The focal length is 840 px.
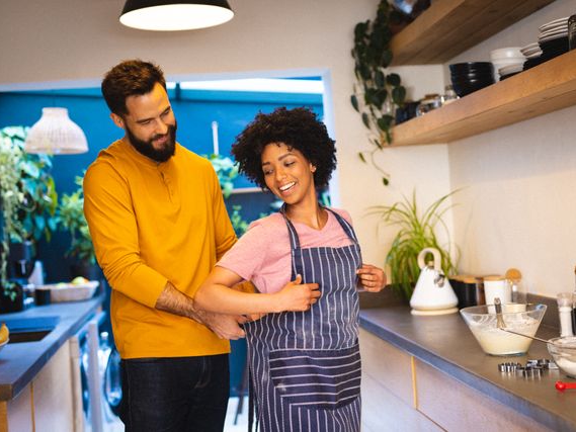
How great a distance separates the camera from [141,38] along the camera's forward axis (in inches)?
149

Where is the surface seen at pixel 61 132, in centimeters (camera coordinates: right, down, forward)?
(-152, -57, 571)

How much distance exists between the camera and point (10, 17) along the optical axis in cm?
376

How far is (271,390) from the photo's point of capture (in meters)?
2.20

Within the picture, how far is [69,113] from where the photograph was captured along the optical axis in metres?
7.22

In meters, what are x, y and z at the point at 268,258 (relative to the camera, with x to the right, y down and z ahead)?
(-0.05, 0.11, 2.24)

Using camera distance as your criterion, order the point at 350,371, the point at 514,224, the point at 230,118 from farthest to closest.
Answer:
the point at 230,118
the point at 514,224
the point at 350,371

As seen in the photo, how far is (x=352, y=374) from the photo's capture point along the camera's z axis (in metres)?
2.26

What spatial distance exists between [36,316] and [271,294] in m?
2.76

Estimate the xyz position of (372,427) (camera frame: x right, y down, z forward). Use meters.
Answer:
(0.35, 0.88, 3.50)

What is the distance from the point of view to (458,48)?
361 cm

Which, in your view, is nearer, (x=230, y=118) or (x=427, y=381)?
(x=427, y=381)

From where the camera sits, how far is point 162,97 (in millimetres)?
2499

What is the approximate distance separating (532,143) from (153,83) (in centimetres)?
144

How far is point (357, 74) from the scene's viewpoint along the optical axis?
384cm

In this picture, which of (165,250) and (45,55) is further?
(45,55)

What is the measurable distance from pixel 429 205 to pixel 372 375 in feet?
3.00

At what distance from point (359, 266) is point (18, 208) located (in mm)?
4290

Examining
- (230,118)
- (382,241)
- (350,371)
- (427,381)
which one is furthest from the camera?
(230,118)

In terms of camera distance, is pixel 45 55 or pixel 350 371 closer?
pixel 350 371

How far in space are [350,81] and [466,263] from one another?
3.23 feet

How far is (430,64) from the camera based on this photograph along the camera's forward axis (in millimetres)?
3911

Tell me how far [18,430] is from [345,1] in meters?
2.30
